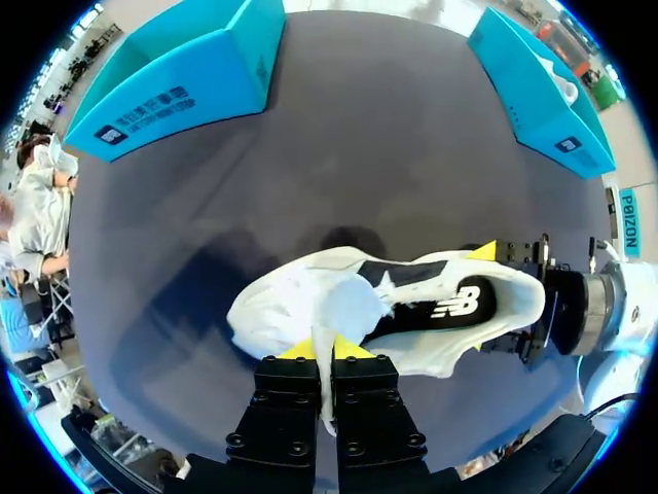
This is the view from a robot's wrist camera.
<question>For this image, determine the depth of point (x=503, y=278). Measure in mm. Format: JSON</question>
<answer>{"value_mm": 146}</answer>
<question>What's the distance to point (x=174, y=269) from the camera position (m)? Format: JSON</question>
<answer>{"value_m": 0.234}</answer>
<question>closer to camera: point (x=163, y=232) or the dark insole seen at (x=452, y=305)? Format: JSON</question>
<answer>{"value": "dark insole seen at (x=452, y=305)"}</answer>
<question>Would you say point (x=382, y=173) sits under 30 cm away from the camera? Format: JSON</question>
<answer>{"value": true}</answer>
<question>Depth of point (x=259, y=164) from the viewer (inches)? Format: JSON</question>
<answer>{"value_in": 9.2}</answer>
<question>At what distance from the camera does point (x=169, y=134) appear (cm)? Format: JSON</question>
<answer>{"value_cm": 23.1}</answer>
